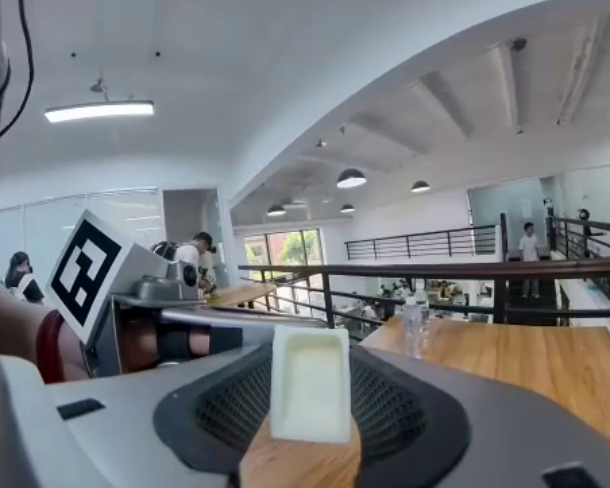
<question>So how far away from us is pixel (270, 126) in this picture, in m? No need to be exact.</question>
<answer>2.06 meters.</answer>
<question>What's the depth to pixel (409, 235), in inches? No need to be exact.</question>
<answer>Depth: 243 inches.</answer>
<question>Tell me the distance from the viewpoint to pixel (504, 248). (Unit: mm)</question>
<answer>3971 millimeters or so.</answer>
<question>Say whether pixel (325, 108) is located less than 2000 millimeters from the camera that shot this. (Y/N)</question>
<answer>Y</answer>
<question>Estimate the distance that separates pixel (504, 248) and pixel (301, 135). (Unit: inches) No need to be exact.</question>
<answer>It comes to 228 inches.</answer>
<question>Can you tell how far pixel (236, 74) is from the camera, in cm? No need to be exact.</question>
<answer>I'd estimate 216 centimeters.</answer>
